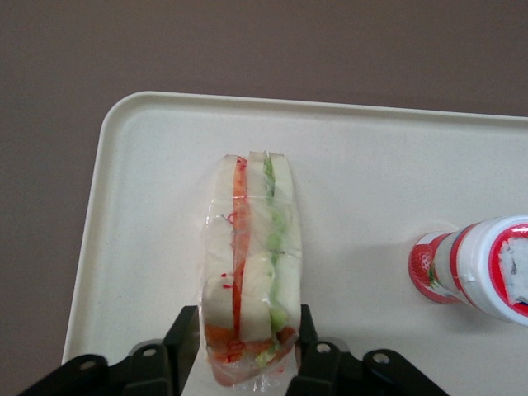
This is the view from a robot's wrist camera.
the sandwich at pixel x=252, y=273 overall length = 115 millimeters
